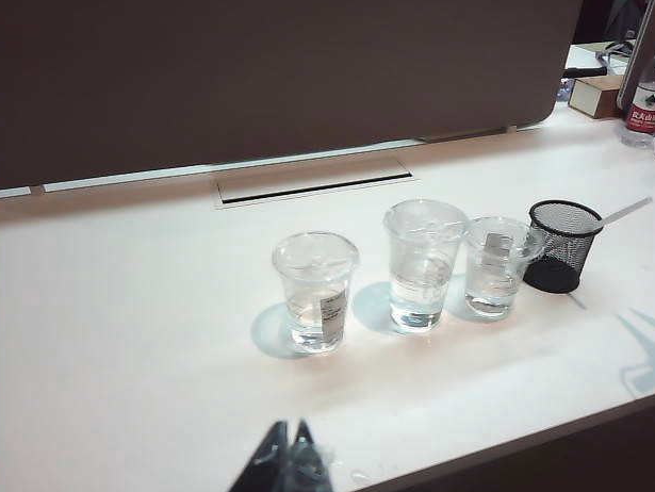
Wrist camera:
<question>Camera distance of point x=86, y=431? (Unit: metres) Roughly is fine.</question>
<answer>approximately 0.49 metres</answer>
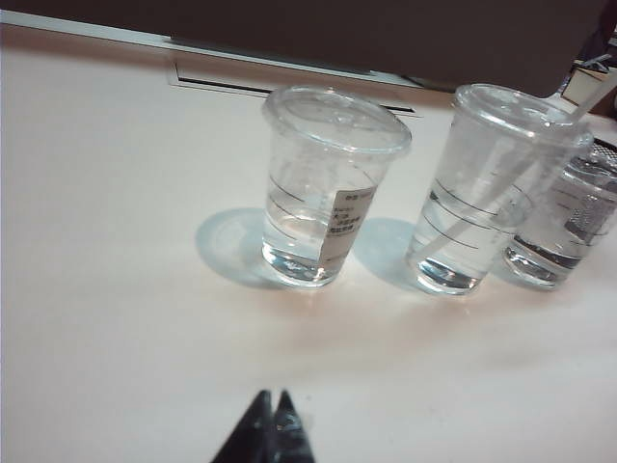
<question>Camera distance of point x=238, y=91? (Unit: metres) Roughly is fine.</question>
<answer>approximately 0.62 metres</answer>
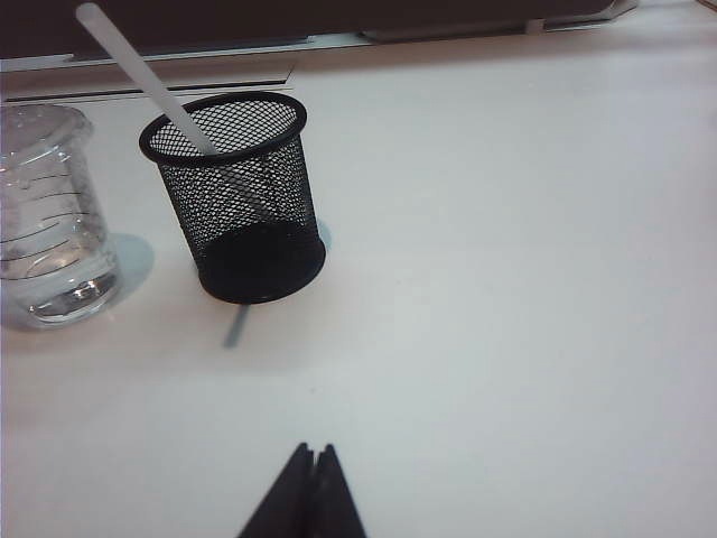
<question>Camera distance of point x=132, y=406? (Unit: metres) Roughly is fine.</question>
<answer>approximately 0.26 metres</answer>
